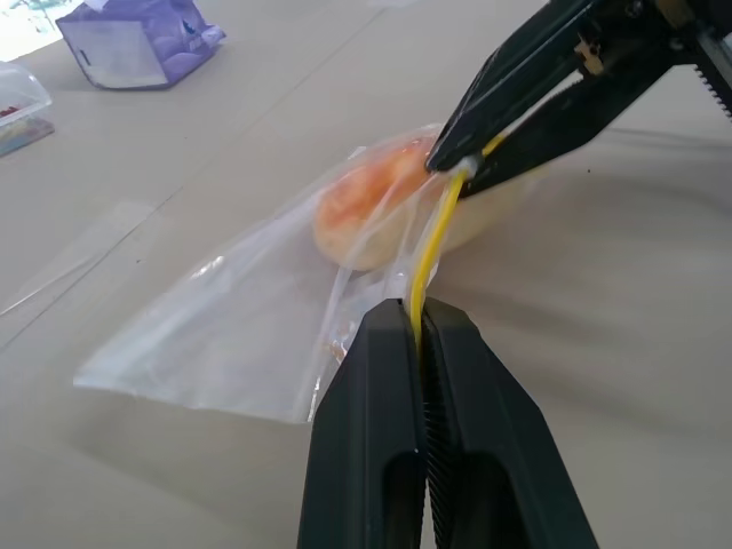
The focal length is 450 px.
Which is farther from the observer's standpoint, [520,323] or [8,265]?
[8,265]

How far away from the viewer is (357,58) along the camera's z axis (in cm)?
38.9

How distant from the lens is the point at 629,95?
0.148m

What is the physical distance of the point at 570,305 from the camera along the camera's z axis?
0.572 ft

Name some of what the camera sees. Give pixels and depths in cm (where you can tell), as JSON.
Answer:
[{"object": "yellow strip", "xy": [429, 246]}, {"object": "orange-yellow bun", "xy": [373, 212], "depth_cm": 17.6}, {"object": "clear plastic bag", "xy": [217, 331]}]

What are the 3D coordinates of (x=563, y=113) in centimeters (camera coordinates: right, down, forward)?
(6.7, -5.5, 15.0)

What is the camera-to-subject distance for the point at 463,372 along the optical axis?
0.069m

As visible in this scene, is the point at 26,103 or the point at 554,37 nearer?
the point at 554,37

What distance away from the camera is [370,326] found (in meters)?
0.078

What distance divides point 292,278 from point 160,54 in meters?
0.291

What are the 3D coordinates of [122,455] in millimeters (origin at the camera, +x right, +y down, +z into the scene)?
(-86, 63, 157)

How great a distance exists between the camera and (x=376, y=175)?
0.598ft

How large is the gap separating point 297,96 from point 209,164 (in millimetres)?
99

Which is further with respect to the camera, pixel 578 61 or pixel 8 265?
pixel 8 265

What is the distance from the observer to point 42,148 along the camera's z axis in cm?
34.9

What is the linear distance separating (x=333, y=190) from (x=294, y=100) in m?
0.188

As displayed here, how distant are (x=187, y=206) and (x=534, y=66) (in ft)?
0.685

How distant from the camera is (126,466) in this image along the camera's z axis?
0.507 ft
